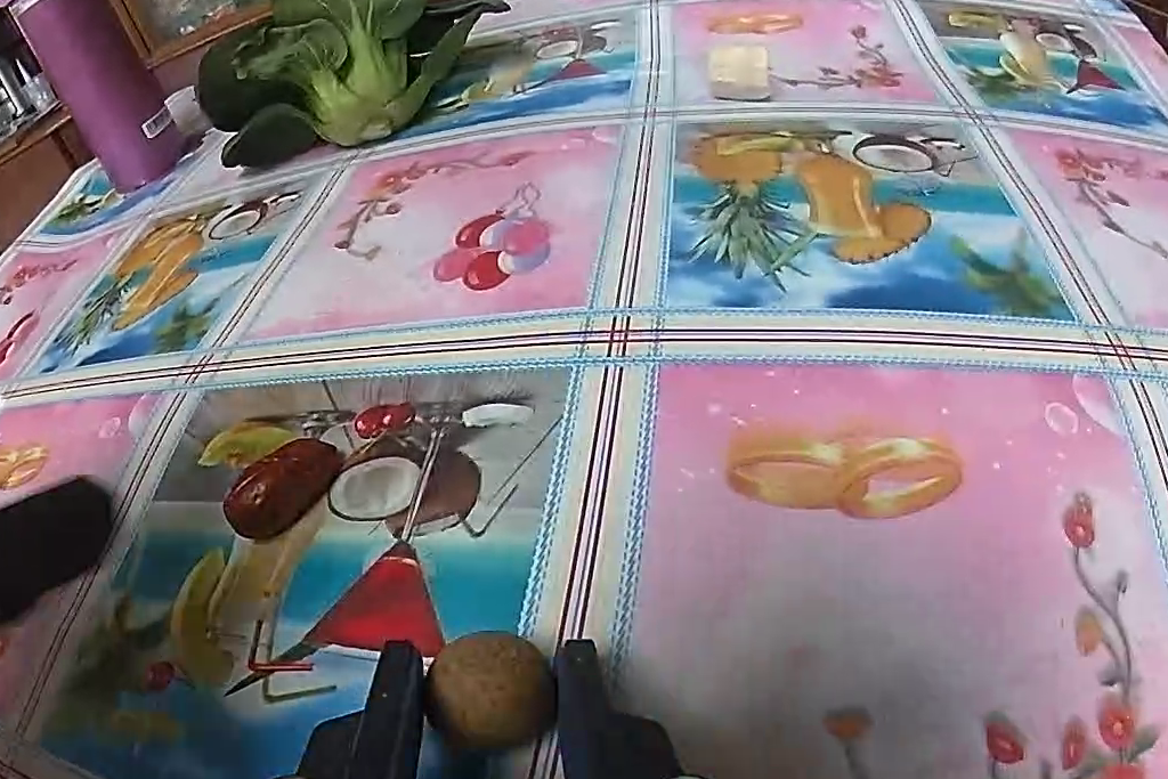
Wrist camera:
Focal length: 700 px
Turned upside down by a half turn, would the image show the dark red date in its left half?
a. yes
b. no
-> b. no
Suppose both were swapped for identical balls at the same spots. Which ball would appear larger, the dark red date or the small round brown fruit at <491, 689>?
a. the dark red date
b. the small round brown fruit
-> b. the small round brown fruit
Would it be wrong to say the bok choy is in the right half of the picture?
a. yes
b. no
-> a. yes
Is the claim 'the bok choy is nearer the camera than the dark red date' false?
a. no
b. yes
-> b. yes
A crop window is centered on the purple flask. To re-center it on the small round brown fruit at <491, 689>, which way should it slide, right or left?
a. right
b. left
-> a. right
